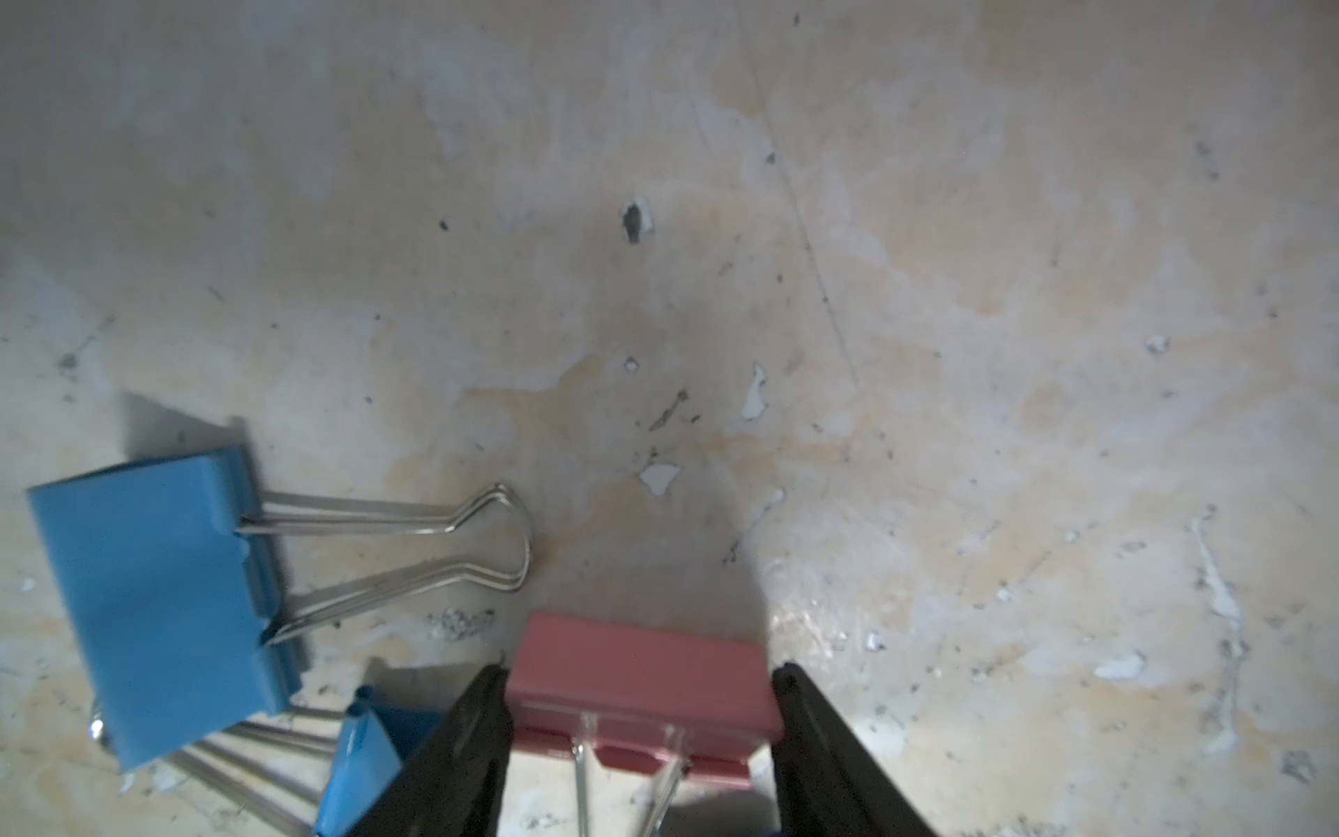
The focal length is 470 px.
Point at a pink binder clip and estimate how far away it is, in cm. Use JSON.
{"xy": [637, 688], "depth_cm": 8.3}
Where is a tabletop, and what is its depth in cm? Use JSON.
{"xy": [942, 291], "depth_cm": 9.1}
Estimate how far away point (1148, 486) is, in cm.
9.7
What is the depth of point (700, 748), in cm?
8.5
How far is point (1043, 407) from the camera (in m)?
0.10
